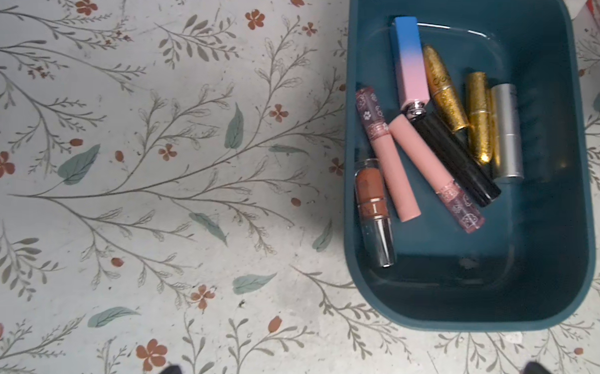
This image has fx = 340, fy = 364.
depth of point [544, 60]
23.7 centimetres
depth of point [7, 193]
26.6 centimetres
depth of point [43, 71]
28.2 centimetres
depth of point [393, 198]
24.9 centimetres
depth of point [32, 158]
27.0 centimetres
